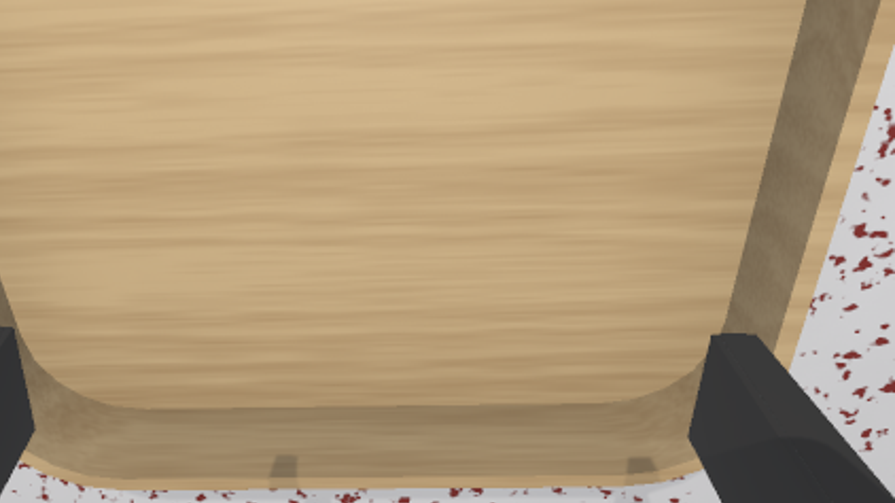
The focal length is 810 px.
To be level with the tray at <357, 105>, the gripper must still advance 12.8 cm.
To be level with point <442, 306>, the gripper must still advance 13.7 cm.
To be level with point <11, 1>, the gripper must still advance 12.6 cm.
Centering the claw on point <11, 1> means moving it 9.3 cm to the left and 2.4 cm up.
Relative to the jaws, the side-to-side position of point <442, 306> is 2.7 cm to the right.
